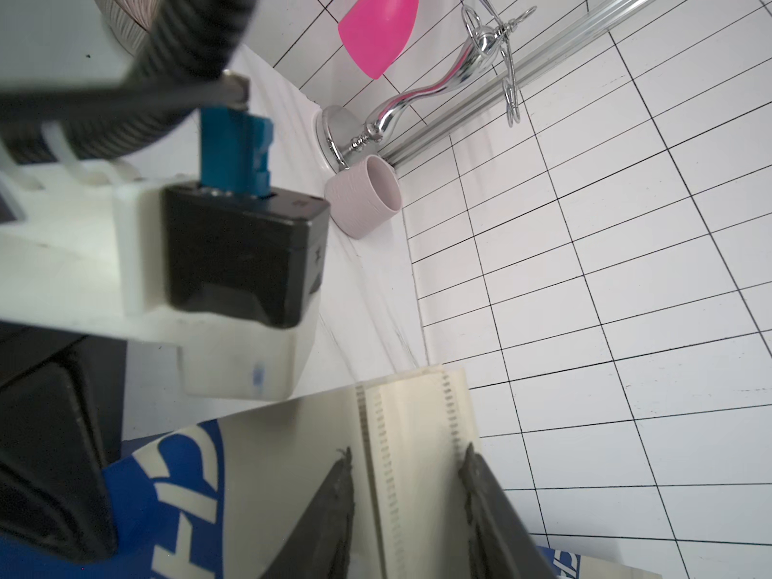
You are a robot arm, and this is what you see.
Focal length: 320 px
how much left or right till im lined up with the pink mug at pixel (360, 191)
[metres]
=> 0.072 to the left
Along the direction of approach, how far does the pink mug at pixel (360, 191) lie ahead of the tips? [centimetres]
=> 41.9
